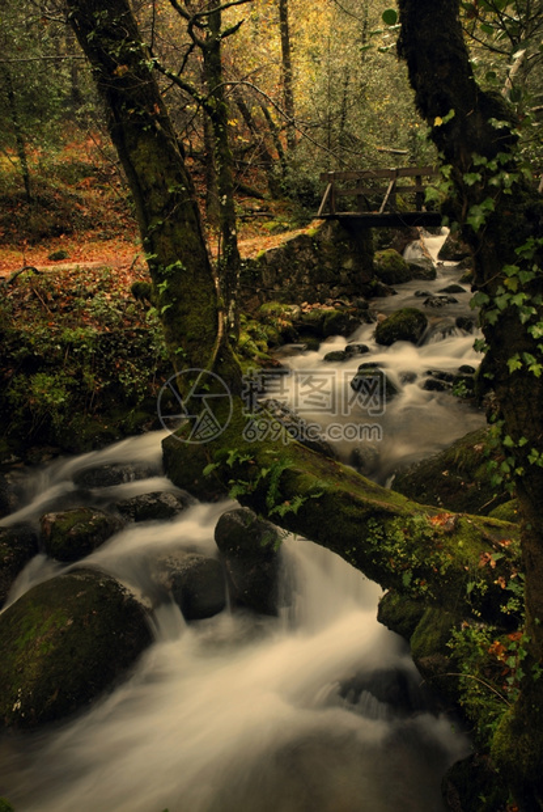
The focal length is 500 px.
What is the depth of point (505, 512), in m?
5.395
